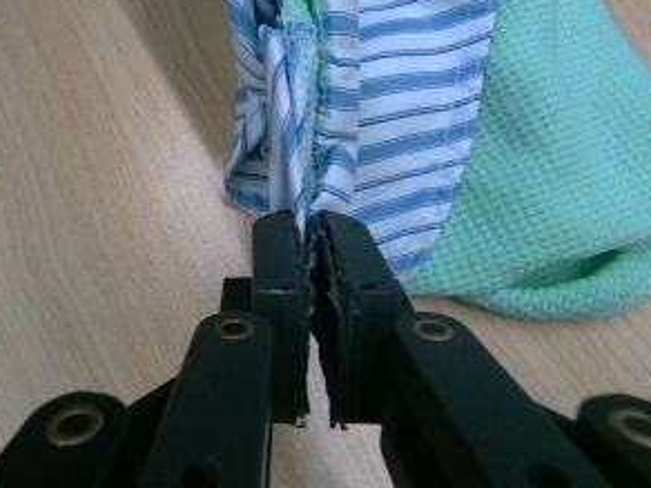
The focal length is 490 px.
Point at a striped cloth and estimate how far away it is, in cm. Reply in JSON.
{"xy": [362, 27], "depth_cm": 11.4}
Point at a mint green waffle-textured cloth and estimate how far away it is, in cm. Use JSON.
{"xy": [594, 206], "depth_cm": 12.8}
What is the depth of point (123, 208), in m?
0.14
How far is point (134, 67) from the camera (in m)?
0.15
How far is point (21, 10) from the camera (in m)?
0.15
